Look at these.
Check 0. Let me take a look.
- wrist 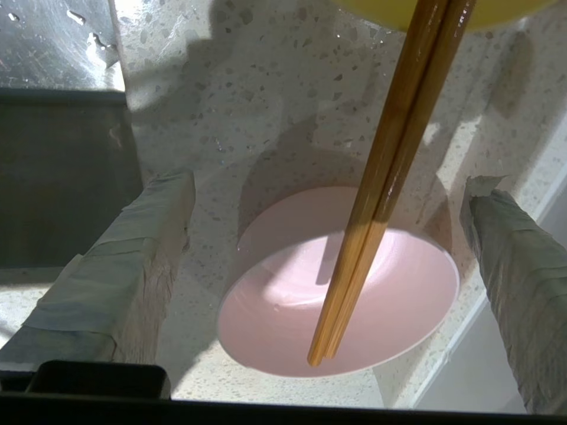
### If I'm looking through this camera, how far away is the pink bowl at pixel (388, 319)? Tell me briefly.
0.221 m from the camera.

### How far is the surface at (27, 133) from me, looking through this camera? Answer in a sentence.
It's about 0.332 m away.

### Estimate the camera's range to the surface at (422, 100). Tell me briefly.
Depth: 0.109 m.

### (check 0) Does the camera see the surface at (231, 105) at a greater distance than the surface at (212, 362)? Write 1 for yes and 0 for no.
0

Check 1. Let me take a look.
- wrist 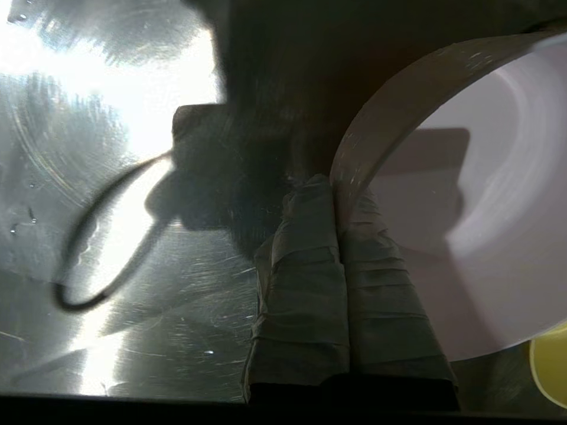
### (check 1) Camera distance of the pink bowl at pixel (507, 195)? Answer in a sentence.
It's 0.181 m away.

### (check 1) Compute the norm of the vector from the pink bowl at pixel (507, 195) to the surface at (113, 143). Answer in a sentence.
They're about 0.180 m apart.

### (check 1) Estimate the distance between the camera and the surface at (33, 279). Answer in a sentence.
The camera is 0.168 m from the surface at (33, 279).

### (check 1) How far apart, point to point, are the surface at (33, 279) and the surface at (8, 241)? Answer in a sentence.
It comes to 0.019 m.

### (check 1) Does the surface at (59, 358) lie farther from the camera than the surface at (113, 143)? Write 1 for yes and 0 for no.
1

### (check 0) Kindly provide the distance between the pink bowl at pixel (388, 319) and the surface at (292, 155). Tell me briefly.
Roughly 0.114 m.

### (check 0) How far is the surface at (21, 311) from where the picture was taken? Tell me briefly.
Looks like 0.228 m.

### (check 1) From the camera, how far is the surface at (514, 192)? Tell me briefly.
0.180 m from the camera.

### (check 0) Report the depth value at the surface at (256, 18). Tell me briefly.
Around 0.142 m.

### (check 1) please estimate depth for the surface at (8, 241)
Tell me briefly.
Roughly 0.162 m from the viewpoint.

